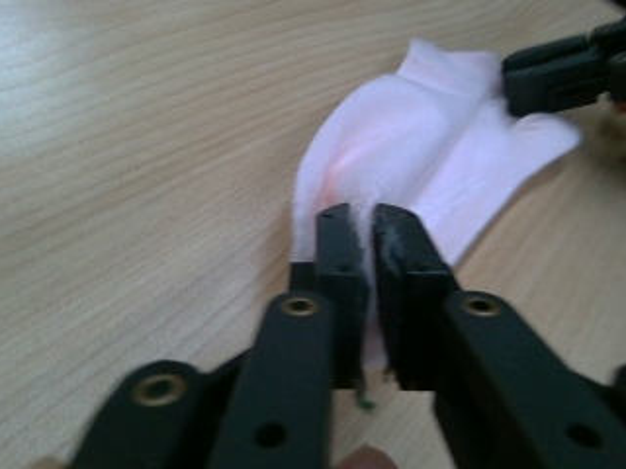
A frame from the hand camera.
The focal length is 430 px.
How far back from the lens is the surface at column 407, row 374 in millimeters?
83 mm

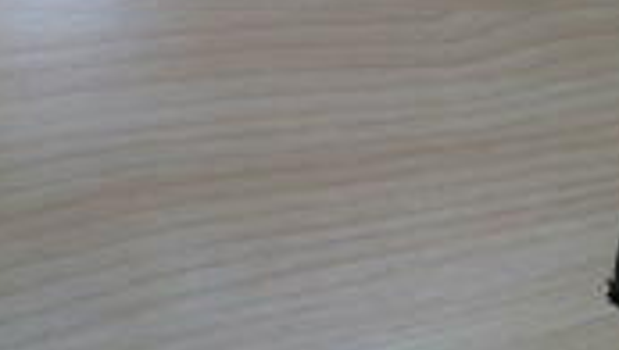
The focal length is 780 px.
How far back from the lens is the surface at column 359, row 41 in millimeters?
223 mm

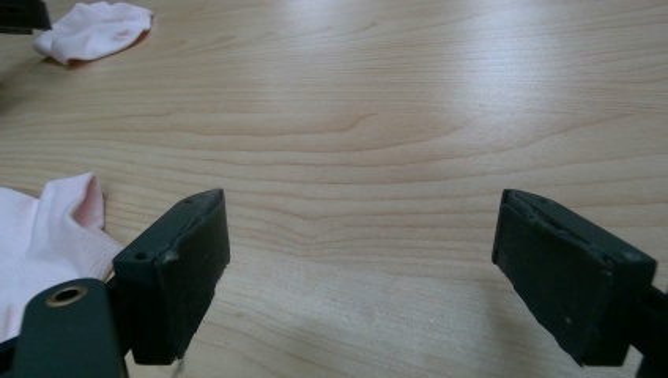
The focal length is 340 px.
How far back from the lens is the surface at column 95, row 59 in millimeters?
315 mm

